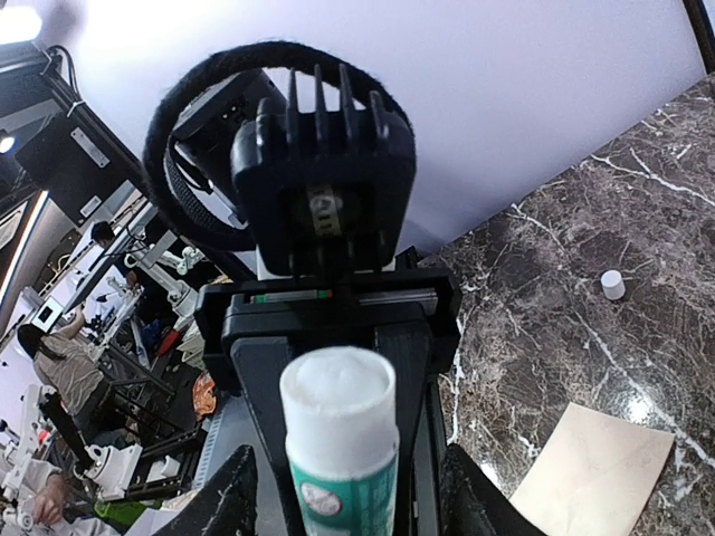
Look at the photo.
**Question:** Suppose the glue stick @ <336, 390> is rotated so it points at the small white cap @ <611, 281>. Does it then point left or right in the camera's view?
A. left B. right
**Answer:** B.

**Question:** If someone said the glue stick @ <336, 390> is to the right of the small white cap @ <611, 281> in this photo, would they be wrong?
A. no B. yes
**Answer:** B.

**Question:** If an ultrasonic sensor beside the lens pinged both, which echo would return first: the glue stick @ <336, 390> or the small white cap @ <611, 281>?
A. the small white cap B. the glue stick
**Answer:** B.

